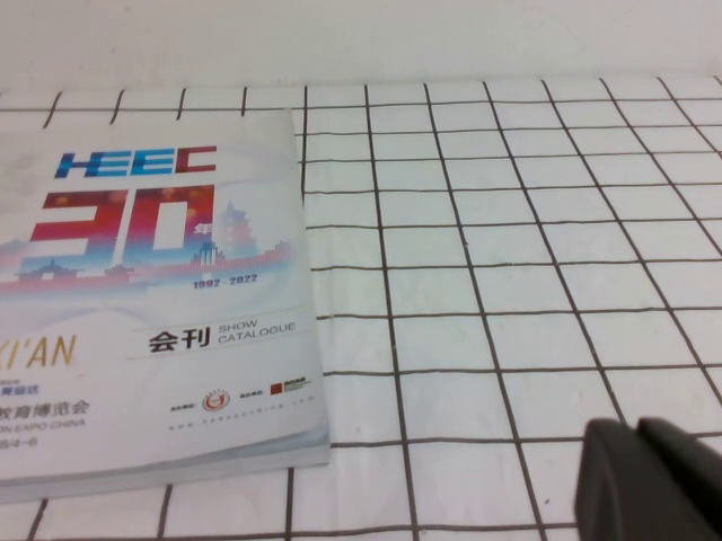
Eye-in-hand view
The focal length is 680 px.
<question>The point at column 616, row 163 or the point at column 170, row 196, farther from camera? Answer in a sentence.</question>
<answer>The point at column 616, row 163 is further.</answer>
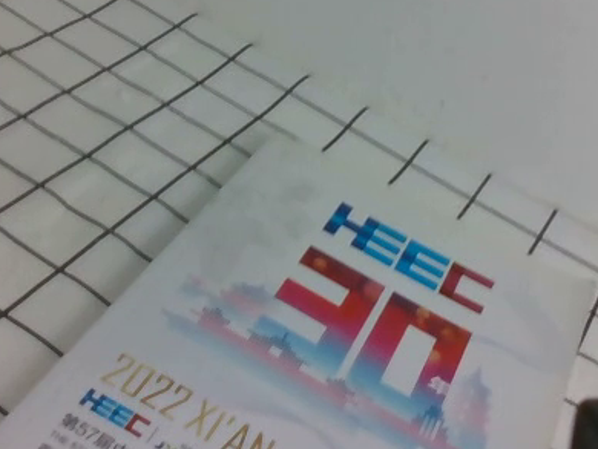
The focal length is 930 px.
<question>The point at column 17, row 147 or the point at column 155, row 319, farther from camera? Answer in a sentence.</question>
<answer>The point at column 17, row 147 is further.</answer>
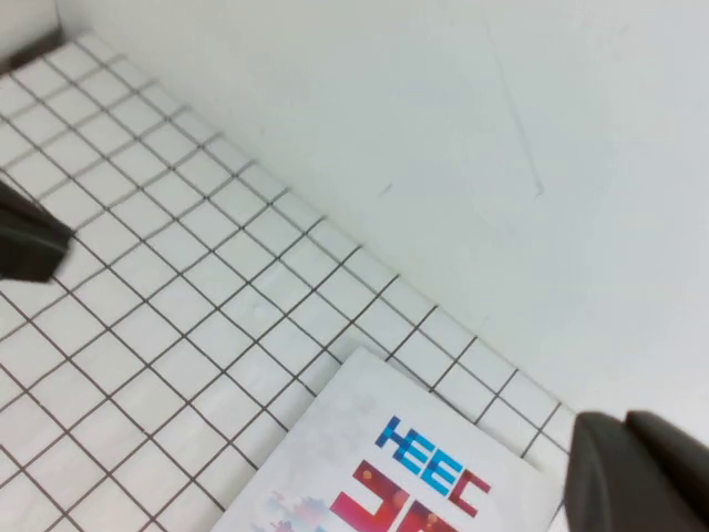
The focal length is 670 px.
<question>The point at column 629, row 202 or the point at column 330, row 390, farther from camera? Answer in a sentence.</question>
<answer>The point at column 330, row 390 is further.</answer>
